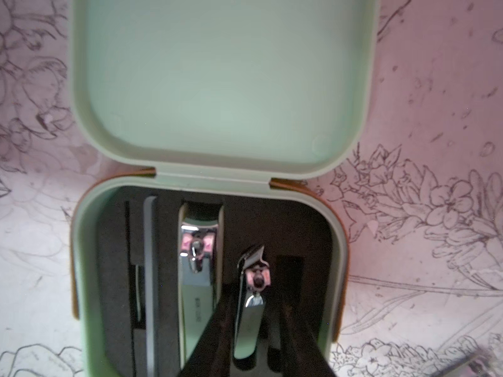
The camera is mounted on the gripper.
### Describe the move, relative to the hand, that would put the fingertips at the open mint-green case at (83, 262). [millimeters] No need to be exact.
77 to the left, 17 up, 6 forward

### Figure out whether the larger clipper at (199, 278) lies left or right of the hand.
left

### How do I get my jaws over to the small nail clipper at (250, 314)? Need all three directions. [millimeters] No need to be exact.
3 to the left, 5 down, 0 back

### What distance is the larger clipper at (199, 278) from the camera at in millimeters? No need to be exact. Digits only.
94

